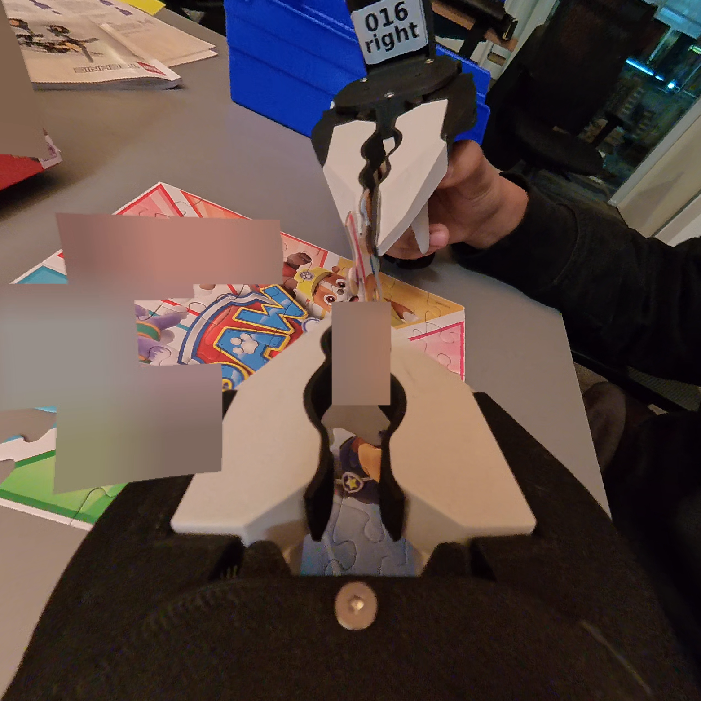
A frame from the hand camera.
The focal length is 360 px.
What's the front-to-back distance from the spot at pixel column 494, row 482 to the spot at pixel column 482, row 174, relative to the camera?
1: 13.9 inches 2: 6.5 inches 3: 29.8 inches 4: 63.5 inches
Answer: 2
What's the camera's distance to the spot at pixel column 653, row 215?
1: 111.1 inches 2: 52.8 inches 3: 233.7 inches 4: 25.1 inches
Answer: 1
what is distance of the spot at pixel column 112, row 629 to the camera
1: 2.0 inches 2: 1.1 inches
Answer: 1
